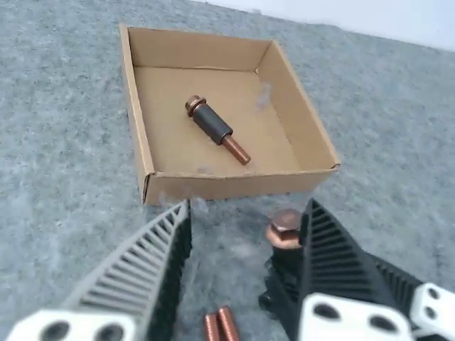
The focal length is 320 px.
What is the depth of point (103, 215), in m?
0.210
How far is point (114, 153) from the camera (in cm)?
23.8
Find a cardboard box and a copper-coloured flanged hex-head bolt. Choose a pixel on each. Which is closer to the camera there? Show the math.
Cardboard box: at (169, 65), depth ≈ 32.4 cm
Copper-coloured flanged hex-head bolt: at (200, 111), depth ≈ 28.0 cm
Depths: 28.0 < 32.4
Closer: copper-coloured flanged hex-head bolt
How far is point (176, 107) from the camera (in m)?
0.298
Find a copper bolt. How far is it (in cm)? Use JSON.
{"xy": [225, 315], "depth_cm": 19.5}
